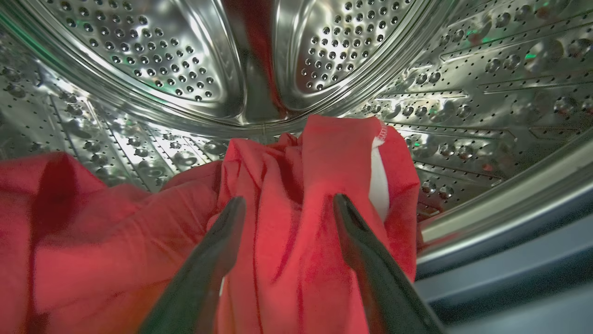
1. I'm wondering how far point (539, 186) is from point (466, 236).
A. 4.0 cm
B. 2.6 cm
A
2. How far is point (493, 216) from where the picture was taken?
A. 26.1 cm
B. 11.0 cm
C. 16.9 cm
B
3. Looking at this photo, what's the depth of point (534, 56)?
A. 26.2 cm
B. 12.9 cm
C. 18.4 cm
C
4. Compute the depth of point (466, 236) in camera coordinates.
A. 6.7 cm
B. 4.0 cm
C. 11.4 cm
C
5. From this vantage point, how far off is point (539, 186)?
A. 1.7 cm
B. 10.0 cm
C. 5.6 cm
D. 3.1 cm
B
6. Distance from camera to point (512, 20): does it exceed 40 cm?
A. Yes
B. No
B
